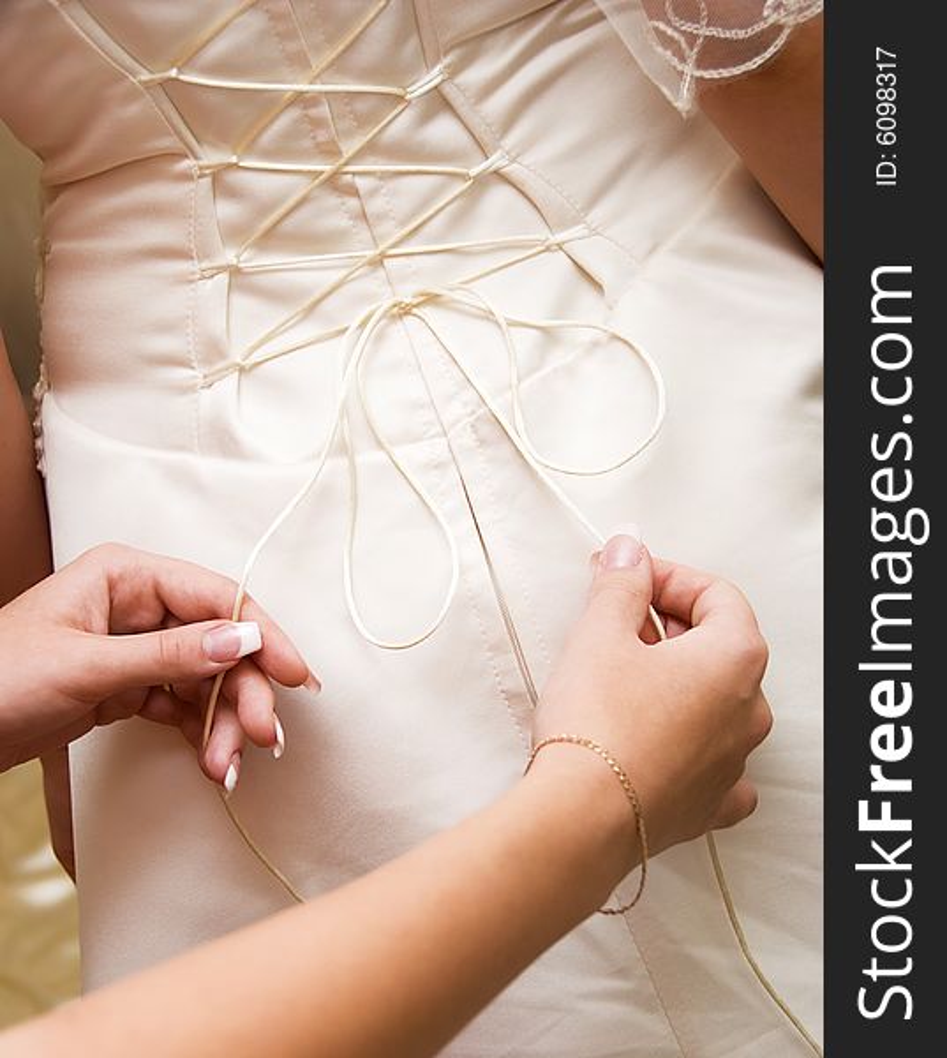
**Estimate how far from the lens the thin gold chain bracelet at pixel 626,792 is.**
0.768 m.

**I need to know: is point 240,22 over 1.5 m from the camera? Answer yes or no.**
No.

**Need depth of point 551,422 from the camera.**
0.879 m.

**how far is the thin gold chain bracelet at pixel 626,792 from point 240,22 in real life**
0.339 m.

